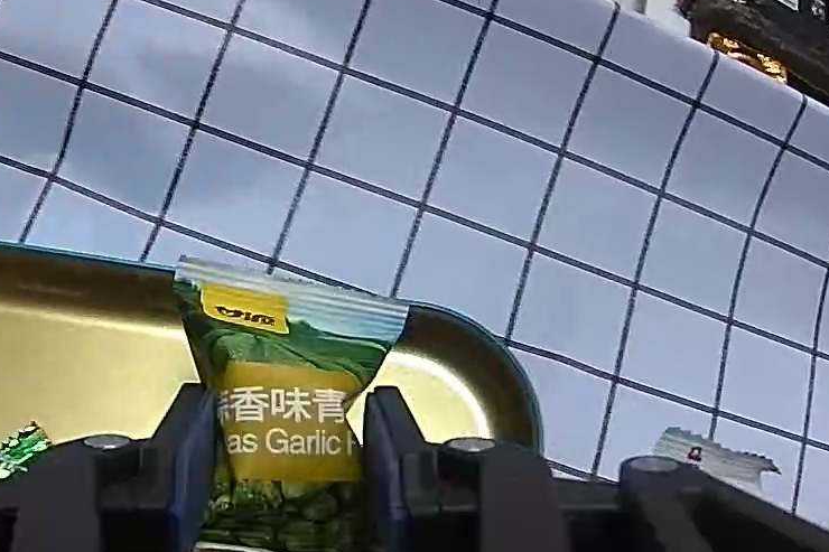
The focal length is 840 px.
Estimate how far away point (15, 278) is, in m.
0.256
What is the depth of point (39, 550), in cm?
7.5
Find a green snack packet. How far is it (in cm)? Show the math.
Location: (286, 352)
Edges: (254, 547), (293, 280)
Size in the image = √((293 - 254)² + (547 - 280)²) = 270 px
Real size ≈ 5.0 cm
Depth = focal length × real size / size in the image = 840 × 5.0 / 270 = 15.6 cm
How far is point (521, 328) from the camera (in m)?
0.270
